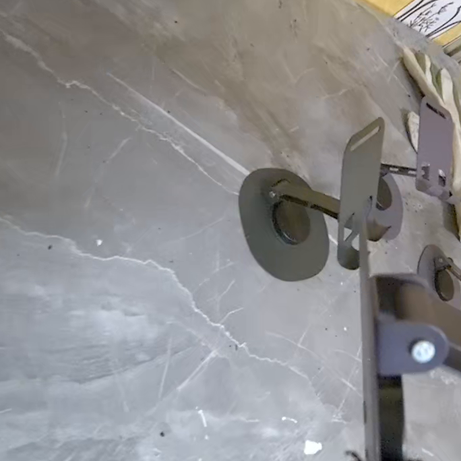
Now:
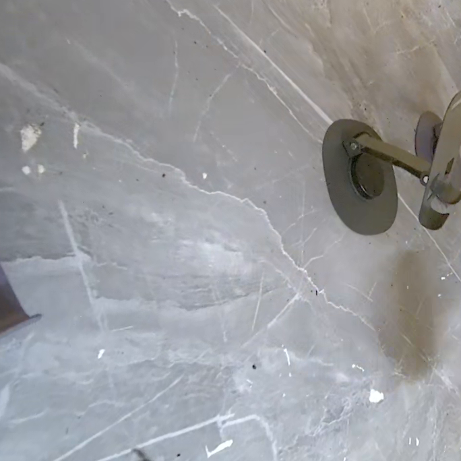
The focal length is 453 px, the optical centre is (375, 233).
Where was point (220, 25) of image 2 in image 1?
[115, 91]
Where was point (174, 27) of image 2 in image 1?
[61, 99]
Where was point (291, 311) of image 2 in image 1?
[206, 369]
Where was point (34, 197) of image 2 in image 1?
out of view
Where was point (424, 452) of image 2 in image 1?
out of view
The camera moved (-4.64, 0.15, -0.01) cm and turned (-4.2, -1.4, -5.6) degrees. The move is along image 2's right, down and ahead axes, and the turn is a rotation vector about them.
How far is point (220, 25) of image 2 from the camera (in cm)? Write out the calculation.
Same point in image 1: (115, 91)
Lens distortion: small, but non-square pixels can throw off triangulation
Estimated depth ~ 25.8 cm
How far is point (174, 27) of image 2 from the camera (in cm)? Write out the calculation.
Same point in image 1: (61, 99)
Lens distortion: small, but non-square pixels can throw off triangulation
Estimated depth ~ 23.4 cm
